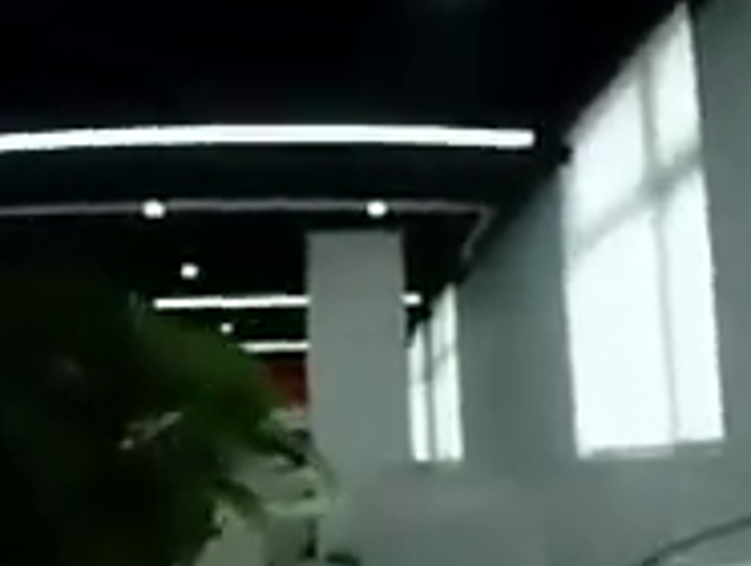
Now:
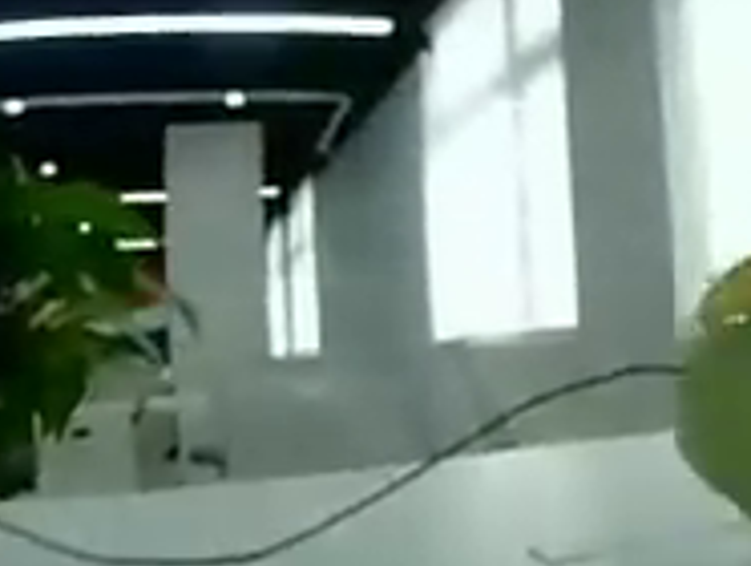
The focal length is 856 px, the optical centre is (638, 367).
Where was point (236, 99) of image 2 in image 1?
[376, 207]
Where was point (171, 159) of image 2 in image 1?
[312, 265]
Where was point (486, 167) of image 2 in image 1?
[629, 278]
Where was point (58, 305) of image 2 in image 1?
[186, 450]
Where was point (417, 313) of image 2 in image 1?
[562, 423]
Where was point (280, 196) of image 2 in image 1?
[422, 303]
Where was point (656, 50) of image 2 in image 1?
out of view
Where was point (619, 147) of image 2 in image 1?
out of view
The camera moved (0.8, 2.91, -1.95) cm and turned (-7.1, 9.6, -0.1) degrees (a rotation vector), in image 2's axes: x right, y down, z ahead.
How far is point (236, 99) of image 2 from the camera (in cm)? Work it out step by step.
Same point in image 1: (376, 207)
Lens distortion: too large to triangulate
Depth ≈ 475.4 cm
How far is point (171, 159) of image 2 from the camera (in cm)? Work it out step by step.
Same point in image 1: (312, 265)
Lens distortion: too large to triangulate
Depth ≈ 477.5 cm
